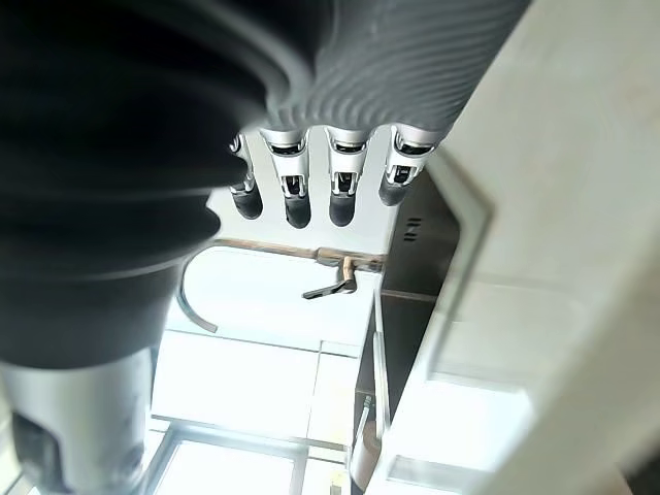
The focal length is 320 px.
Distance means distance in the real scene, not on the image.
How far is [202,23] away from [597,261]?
0.624 feet

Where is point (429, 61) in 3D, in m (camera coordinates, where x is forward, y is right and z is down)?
(0.070, 0.025, -0.043)

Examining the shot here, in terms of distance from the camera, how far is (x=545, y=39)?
18.6cm

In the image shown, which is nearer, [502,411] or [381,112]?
[381,112]

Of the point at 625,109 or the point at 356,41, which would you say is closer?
the point at 356,41

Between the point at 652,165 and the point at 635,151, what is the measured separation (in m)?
0.011

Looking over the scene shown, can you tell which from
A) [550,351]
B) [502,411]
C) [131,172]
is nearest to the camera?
[131,172]

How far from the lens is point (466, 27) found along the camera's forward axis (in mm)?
63

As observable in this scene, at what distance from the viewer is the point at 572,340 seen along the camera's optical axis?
170mm

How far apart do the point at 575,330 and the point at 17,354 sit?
21.8 cm

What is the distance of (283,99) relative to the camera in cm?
6.9

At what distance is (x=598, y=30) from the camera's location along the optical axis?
0.152 metres

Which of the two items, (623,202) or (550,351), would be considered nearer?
(623,202)

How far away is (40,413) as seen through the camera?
55 mm

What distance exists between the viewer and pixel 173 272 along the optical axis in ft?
0.203

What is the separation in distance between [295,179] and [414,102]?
95mm

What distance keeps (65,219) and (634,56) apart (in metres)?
0.213

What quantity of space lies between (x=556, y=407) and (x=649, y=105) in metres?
0.163

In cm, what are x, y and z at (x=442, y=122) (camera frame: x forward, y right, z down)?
(9.6, 3.8, -4.2)

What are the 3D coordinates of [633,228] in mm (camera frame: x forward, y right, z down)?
(138, 137, -15)

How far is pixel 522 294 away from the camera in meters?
0.204

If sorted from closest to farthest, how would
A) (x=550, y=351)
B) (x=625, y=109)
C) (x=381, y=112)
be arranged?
1. (x=381, y=112)
2. (x=625, y=109)
3. (x=550, y=351)

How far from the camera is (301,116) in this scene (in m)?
0.082
